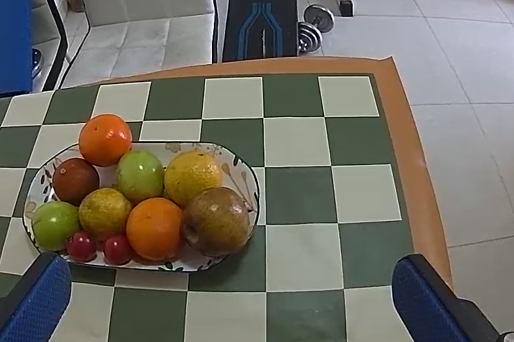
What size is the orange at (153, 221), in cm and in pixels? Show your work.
Real size ≈ 6.4 cm
Edges: (152, 261), (154, 197)
Size in pixels = √((154 - 152)² + (261 - 197)²) = 64 px
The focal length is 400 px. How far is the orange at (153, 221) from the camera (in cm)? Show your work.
Distance = focal length × real size / size in pixels = 400 × 6.4 / 64 = 40.0 cm
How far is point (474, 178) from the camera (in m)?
1.246
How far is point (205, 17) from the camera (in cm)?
115.7
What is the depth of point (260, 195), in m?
0.455
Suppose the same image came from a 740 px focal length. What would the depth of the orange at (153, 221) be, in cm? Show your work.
Distance = focal length × real size / size in pixels = 740 × 6.4 / 64 = 74.0 cm
